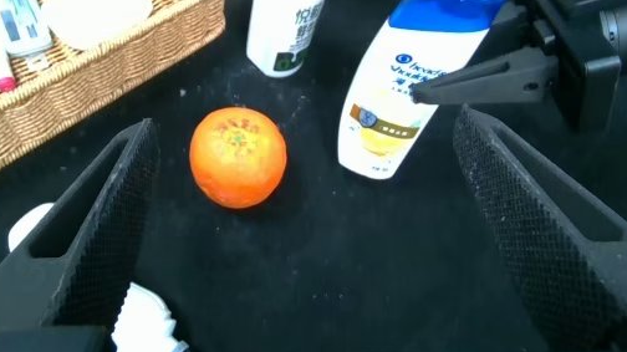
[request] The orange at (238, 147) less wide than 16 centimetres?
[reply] Yes.
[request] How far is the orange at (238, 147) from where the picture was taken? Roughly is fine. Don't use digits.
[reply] Twenty-seven centimetres.
